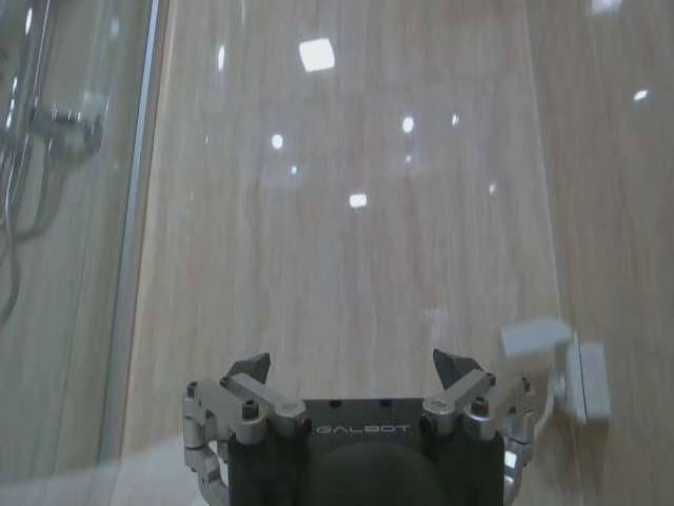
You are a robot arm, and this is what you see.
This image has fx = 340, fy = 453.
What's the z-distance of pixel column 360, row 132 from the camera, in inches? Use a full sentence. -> The camera is separated from pixel column 360, row 132 by 36.1 in.
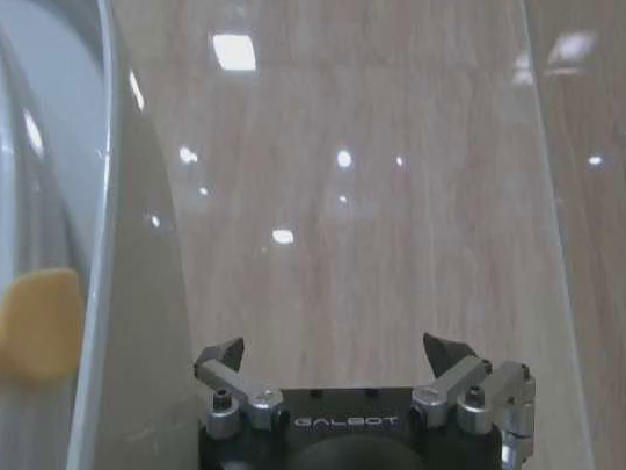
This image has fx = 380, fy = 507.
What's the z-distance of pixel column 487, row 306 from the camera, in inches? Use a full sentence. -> The camera is separated from pixel column 487, row 306 by 17.7 in.
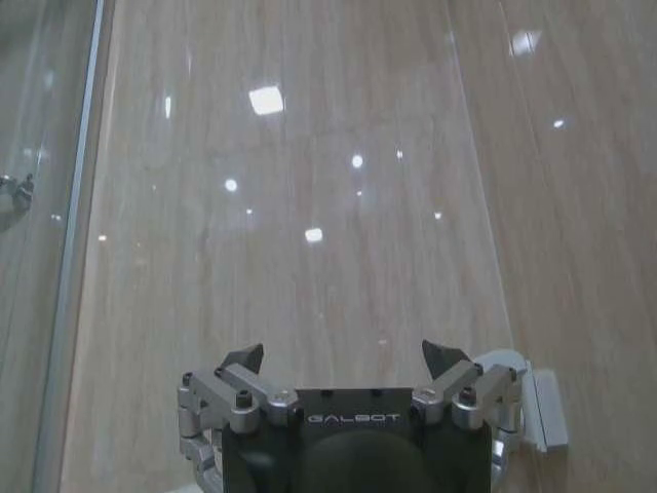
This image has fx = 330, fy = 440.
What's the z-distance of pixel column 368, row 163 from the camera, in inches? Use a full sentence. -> The camera is separated from pixel column 368, row 163 by 34.7 in.
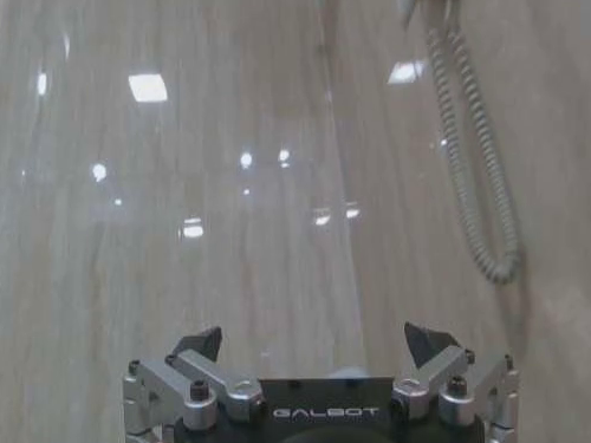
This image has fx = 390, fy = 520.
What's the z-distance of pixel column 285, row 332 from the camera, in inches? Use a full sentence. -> The camera is separated from pixel column 285, row 332 by 40.9 in.
